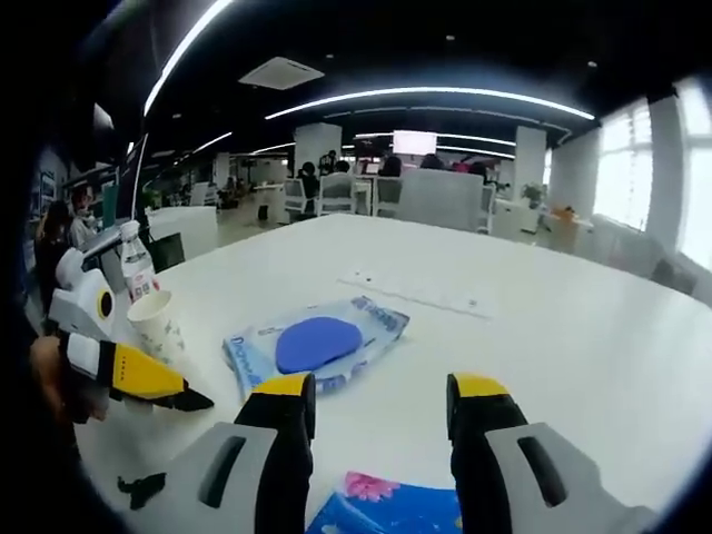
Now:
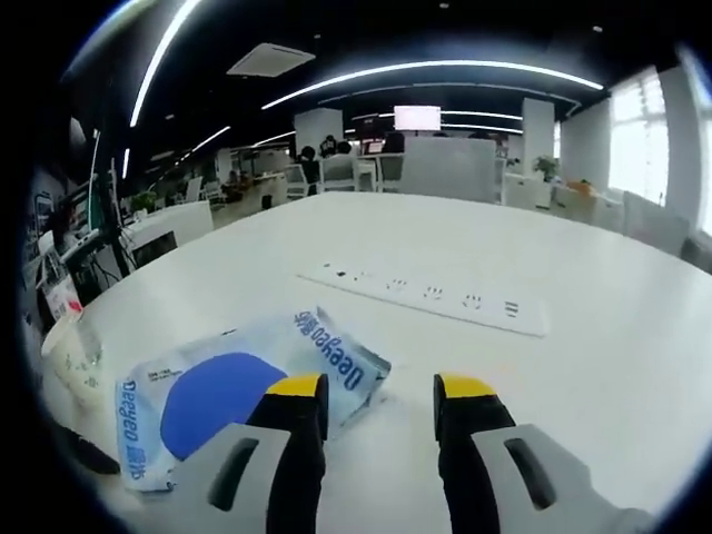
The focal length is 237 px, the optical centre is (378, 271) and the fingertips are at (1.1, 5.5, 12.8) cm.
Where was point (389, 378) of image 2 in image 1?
[408, 325]
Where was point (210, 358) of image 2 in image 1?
[304, 320]
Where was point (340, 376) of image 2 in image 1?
[384, 326]
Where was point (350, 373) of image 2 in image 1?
[390, 323]
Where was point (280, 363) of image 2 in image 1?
[351, 321]
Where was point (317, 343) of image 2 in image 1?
[370, 312]
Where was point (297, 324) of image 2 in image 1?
[353, 304]
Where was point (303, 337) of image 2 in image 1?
[359, 310]
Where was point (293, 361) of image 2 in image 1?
[358, 320]
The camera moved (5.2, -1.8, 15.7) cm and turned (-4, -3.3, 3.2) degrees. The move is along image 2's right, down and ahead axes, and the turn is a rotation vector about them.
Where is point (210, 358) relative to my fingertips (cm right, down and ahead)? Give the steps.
Match in image 1: (304, 320)
Lens distortion: too large to triangulate
Depth: about 13.5 cm
Right of the camera: about -12.6 cm
Down from the camera: about 6.6 cm
Offset = (right, down, depth) - fingertips = (-12.6, 6.6, 13.5) - (1.1, 5.5, 12.8) = (-13.7, 1.1, 0.7) cm
If I closed now, would that point be between the fingertips? no
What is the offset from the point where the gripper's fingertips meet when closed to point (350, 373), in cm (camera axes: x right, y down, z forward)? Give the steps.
Match in image 1: (390, 323)
Lens distortion: small
With the camera's turn undone = (390, 323) rotated by (4, 3.3, -3.2) degrees = (406, 305)
Disparity in y = 305 - 373 = -68 px
Pixels from centre = 305 - 271 = 34 px
Depth = (focal length * move down - pixels from centre * move ahead) / disparity = (237 * (-1.8) - 34 * 15.7) / (-68) = (-426.6 - 533.8) / (-68) = -960.4 / (-68) = 14.1 cm
Right of the camera: about -1.8 cm
Down from the camera: about 6.6 cm
Offset = (right, down, depth) - fingertips = (-1.8, 6.6, 14.1) - (1.1, 5.5, 12.8) = (-2.9, 1.1, 1.3) cm
If I closed now, would that point be between the fingertips? maybe
